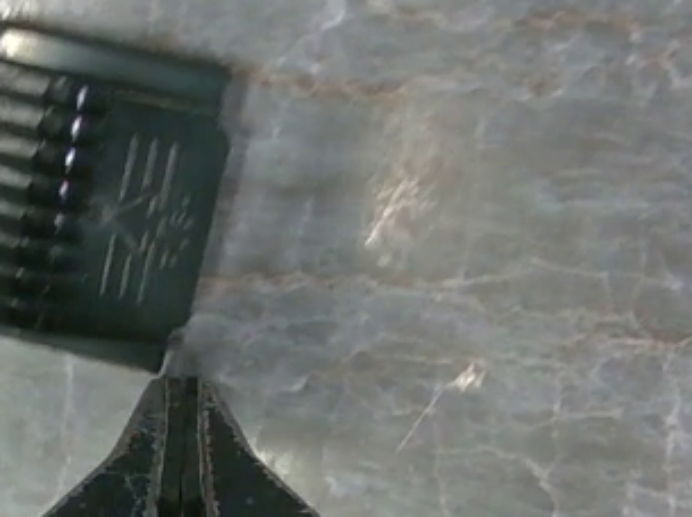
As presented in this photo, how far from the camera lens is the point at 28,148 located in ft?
0.423

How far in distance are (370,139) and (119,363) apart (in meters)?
0.055

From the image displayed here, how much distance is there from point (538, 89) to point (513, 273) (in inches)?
1.14

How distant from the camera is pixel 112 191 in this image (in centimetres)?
13.2

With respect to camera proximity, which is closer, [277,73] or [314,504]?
[277,73]

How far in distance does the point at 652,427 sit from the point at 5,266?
4.35 inches

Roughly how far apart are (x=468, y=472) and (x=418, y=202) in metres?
0.049

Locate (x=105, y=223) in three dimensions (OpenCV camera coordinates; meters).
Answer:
(-0.037, -0.005, 0.133)

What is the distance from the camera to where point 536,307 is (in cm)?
15.1

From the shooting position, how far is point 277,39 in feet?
0.442

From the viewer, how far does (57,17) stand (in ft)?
0.428

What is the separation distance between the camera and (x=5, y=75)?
0.423ft

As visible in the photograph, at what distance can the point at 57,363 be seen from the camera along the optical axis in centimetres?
14.6

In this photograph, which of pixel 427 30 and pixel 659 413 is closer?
pixel 427 30

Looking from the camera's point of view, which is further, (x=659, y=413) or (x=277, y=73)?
(x=659, y=413)

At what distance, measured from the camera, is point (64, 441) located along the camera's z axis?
0.491ft

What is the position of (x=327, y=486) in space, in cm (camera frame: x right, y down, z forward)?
(-0.3, 4.0, 15.7)

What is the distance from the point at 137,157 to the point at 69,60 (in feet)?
0.059

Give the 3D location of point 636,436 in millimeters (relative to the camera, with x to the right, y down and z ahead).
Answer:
(48, 30, 159)

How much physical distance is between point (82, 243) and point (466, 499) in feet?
0.263

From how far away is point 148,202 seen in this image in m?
0.134
